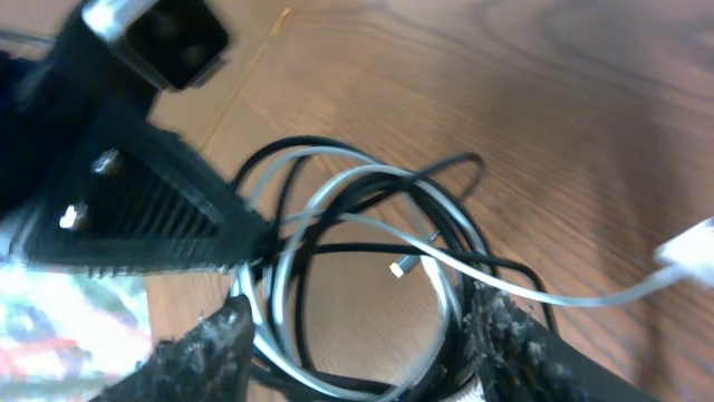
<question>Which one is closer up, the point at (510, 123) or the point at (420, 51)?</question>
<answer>The point at (510, 123)</answer>
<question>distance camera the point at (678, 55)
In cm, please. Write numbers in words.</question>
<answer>Twenty-five centimetres</answer>
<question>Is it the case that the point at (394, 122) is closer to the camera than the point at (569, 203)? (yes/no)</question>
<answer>No</answer>
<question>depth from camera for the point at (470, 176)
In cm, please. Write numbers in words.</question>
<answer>Thirty-three centimetres</answer>
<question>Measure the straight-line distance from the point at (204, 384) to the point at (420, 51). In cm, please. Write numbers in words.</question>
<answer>Forty-five centimetres</answer>
